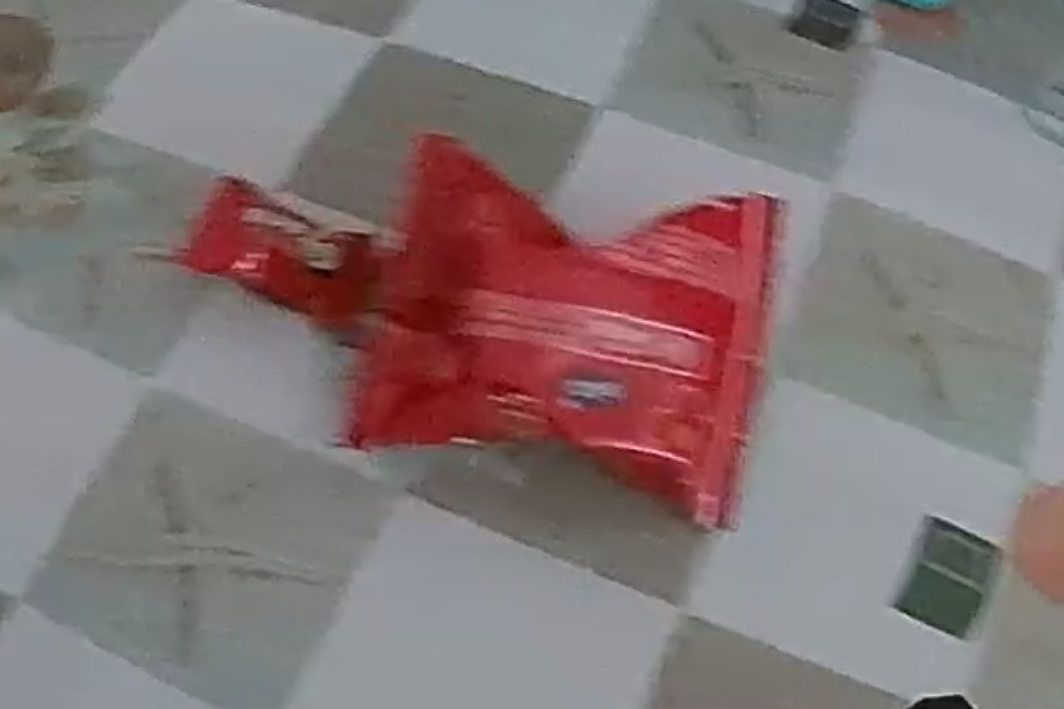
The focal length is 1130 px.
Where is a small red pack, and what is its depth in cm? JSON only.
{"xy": [510, 332], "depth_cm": 21.8}
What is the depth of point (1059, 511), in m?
0.231
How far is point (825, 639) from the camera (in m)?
0.222
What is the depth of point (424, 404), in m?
0.228
